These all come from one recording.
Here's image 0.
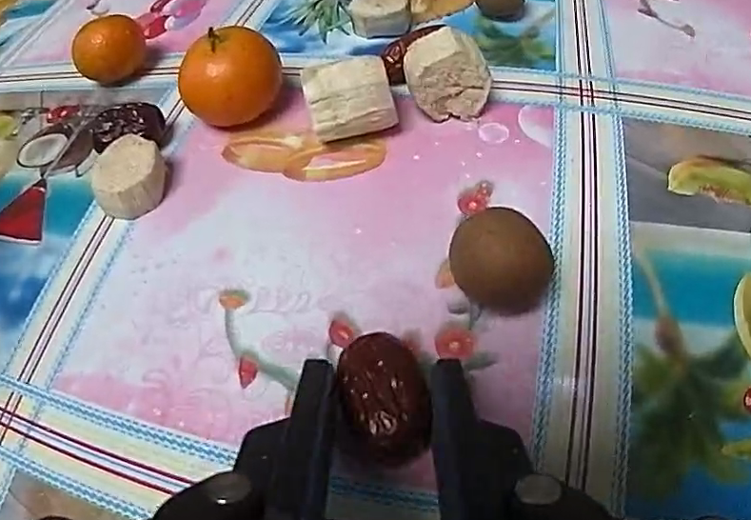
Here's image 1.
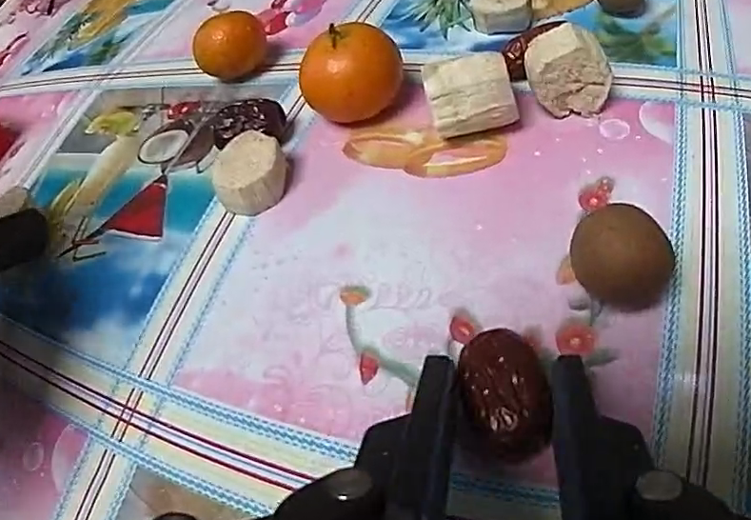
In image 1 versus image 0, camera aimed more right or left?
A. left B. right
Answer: A
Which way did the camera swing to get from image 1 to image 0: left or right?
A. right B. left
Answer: A
